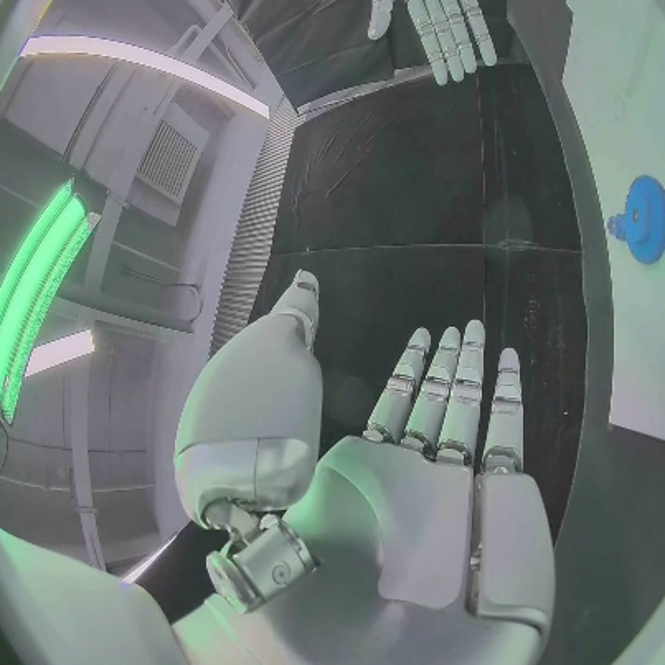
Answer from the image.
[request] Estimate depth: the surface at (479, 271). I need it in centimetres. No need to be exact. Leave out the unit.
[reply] 60
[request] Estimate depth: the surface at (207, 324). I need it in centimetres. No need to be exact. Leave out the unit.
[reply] 142
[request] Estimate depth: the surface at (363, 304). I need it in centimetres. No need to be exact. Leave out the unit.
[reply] 79
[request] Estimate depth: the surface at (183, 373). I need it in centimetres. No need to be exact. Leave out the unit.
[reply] 148
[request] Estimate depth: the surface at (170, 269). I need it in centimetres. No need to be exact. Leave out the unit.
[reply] 151
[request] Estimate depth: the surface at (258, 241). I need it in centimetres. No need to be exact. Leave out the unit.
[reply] 120
